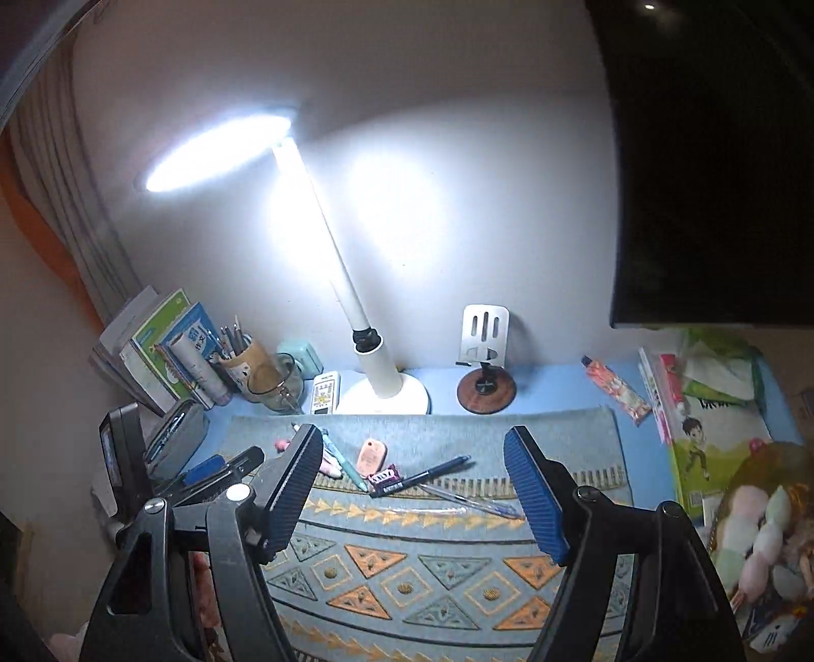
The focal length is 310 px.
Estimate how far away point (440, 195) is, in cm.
35.4
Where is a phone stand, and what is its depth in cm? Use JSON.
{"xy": [485, 356], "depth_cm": 43.0}
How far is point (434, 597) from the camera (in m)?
0.268
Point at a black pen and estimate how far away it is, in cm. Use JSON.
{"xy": [422, 476], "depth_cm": 38.3}
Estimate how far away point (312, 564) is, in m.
0.323
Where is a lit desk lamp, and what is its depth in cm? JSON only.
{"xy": [376, 377], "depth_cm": 47.5}
